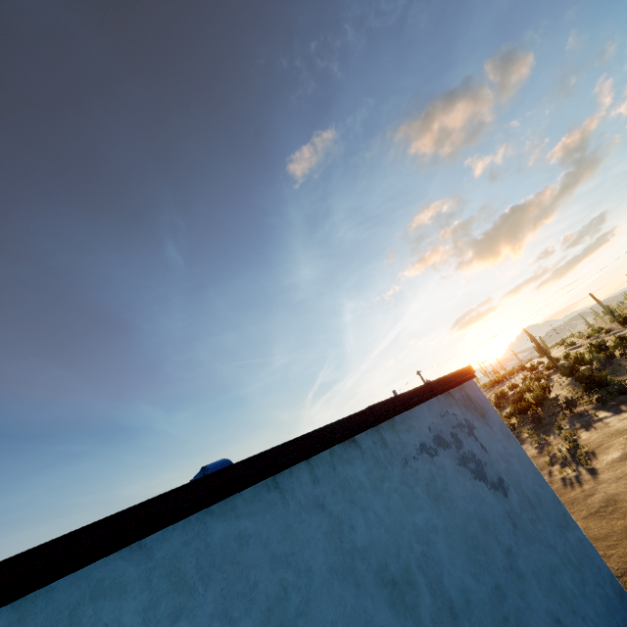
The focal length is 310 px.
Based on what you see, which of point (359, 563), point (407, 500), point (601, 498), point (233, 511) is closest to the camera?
point (233, 511)

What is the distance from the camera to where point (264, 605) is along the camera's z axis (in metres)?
2.70

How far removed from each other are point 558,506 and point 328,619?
15.4 feet

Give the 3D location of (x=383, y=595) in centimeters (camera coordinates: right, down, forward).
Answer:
(71, 287, 320)

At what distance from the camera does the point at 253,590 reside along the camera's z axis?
8.96 ft

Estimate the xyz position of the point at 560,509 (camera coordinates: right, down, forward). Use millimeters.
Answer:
(4133, 3282, 5238)

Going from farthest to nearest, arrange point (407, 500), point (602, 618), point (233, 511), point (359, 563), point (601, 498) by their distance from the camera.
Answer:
point (601, 498), point (602, 618), point (407, 500), point (359, 563), point (233, 511)

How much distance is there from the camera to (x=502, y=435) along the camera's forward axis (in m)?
5.69

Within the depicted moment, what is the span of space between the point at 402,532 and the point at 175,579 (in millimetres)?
2481

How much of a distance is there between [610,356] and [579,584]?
43.3 m

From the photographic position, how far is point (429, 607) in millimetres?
3332

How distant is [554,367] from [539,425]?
1466 inches

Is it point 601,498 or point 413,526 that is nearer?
point 413,526

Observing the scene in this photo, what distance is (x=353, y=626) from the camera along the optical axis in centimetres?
292

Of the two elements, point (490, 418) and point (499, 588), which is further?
point (490, 418)

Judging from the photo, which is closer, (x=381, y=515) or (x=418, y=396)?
(x=381, y=515)

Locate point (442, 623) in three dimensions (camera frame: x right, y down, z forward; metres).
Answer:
(1.36, 3.26, 3.30)

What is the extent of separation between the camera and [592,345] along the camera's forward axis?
48594 millimetres

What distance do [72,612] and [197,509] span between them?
0.96m

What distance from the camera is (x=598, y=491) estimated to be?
35.3 ft

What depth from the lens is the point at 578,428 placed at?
61.1 feet

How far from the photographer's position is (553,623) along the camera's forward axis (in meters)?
3.91

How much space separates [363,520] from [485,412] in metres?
3.54
